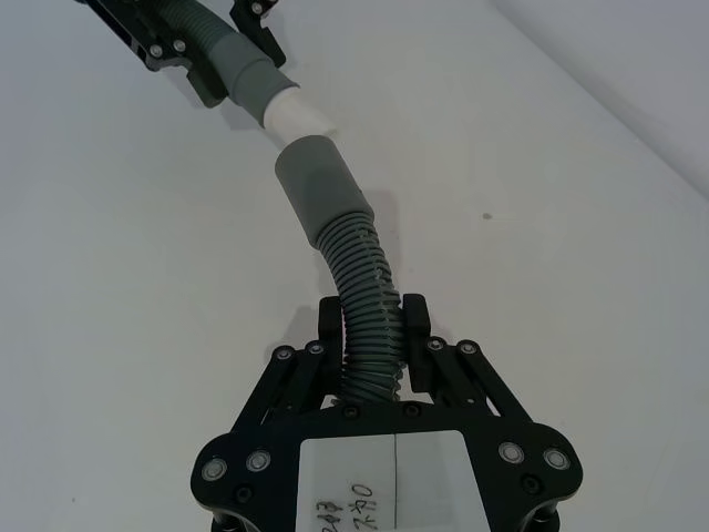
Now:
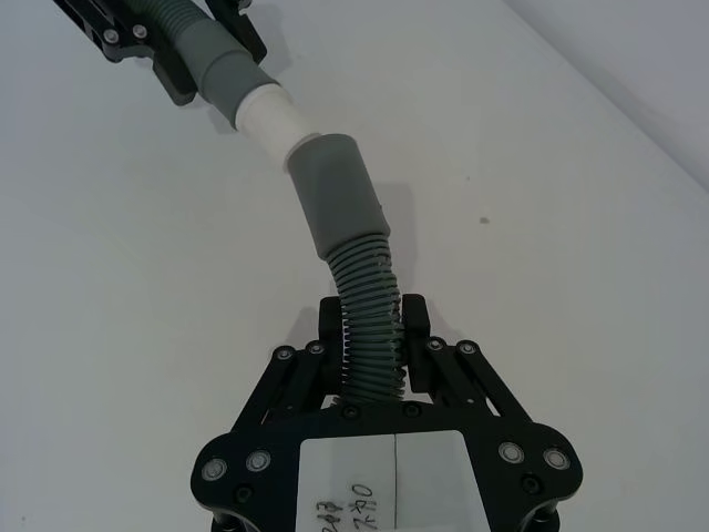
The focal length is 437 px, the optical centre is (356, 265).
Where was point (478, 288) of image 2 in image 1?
[474, 273]
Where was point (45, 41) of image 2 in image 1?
[64, 52]
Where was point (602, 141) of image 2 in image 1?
[584, 137]
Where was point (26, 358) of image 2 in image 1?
[63, 344]
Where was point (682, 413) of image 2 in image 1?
[662, 381]
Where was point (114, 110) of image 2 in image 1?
[132, 115]
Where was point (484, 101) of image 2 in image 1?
[475, 102]
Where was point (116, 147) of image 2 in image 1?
[135, 150]
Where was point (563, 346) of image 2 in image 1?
[553, 323]
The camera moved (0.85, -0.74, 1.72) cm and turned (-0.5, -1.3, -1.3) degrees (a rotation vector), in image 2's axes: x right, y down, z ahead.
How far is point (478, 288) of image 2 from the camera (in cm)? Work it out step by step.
In image 1: (474, 273)
Lens distortion: small
With the camera's turn undone = (474, 273) rotated by (0.5, 1.3, 1.3) degrees = (485, 272)
Shift in y = 272 - 288 = -16 px
Pixels from centre = 272 - 265 = 7 px
Depth = (focal length × move down - pixels from centre × move ahead) / shift = (437 × (-0.74) - 7 × 1.72) / (-16) = (-323.38 - 12.04) / (-16) = -335.42 / (-16) = 21.0 cm
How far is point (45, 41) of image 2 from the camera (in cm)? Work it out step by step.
In image 1: (64, 52)
Lens distortion: small
With the camera's turn undone = (64, 52) rotated by (0.5, 1.3, 1.3) degrees = (82, 44)
Shift in x = 82 - 45 = 37 px
Pixels from centre = 82 - 356 = -274 px
Depth = (focal length × move right - pixels from centre × move ahead) / shift = (437 × 0.85 - (-274) × 1.72) / 37 = (371.45 - (-471.28)) / 37 = 842.73 / 37 = 22.8 cm
